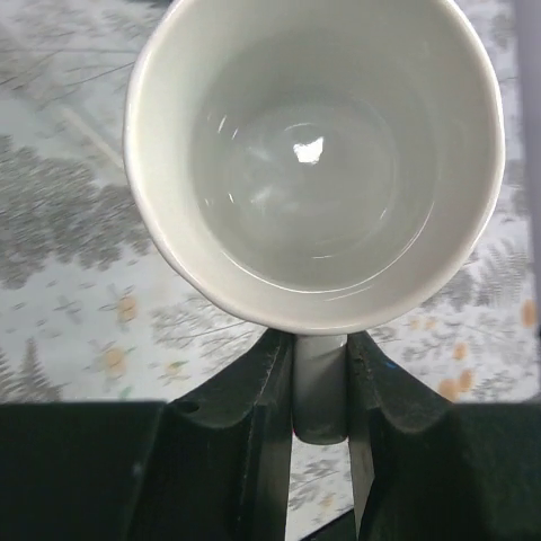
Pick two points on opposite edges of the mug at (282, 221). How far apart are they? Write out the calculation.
Physical size ~ 7.8 cm
Opposite edges: (144, 221), (486, 221)
Size in the image = 486 - 144 = 342 px
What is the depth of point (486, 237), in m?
0.58
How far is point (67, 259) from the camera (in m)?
0.28
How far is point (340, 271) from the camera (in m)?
0.13
